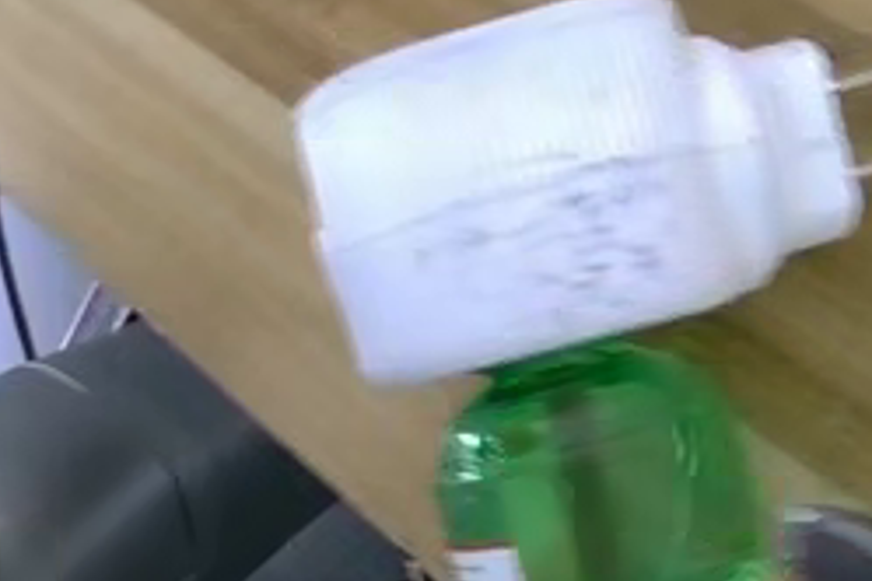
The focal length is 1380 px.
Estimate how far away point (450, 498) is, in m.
0.207
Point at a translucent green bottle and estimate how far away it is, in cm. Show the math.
Location: (635, 439)
Endpoints: (445, 521), (743, 457)
Apparent span = √((743 − 445)² + (521 − 457)²) = 305 px
True span ≈ 4.4 cm
Distance from the camera = focal length × true span / apparent span = 1380 × 4.4 / 305 = 19.9 cm
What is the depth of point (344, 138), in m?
0.195
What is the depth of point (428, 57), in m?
0.192
